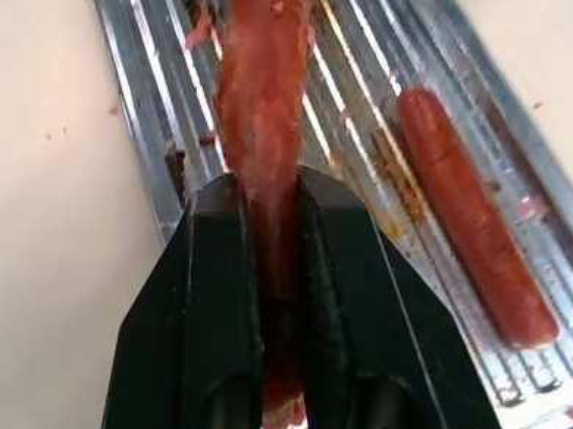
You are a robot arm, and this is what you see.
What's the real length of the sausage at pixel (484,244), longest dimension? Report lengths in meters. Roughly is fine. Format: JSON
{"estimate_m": 0.09}
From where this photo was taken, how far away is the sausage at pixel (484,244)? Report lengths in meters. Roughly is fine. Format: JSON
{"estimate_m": 0.18}
